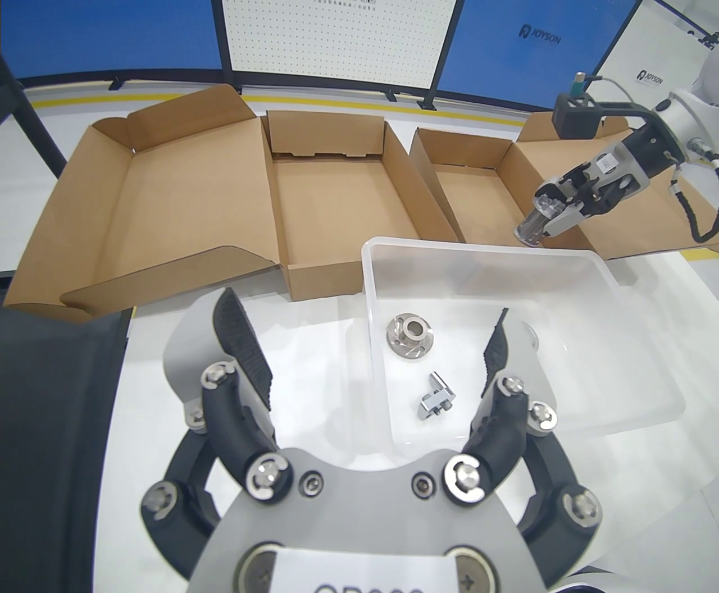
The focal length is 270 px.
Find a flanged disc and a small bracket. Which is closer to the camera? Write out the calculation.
Flanged disc: at (410, 335), depth: about 30.8 cm
Small bracket: at (437, 396), depth: about 27.9 cm
Compare the depths: 27.9 < 30.8
Answer: small bracket
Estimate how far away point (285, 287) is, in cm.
34.1
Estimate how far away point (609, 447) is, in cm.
29.1
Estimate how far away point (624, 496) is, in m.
0.264
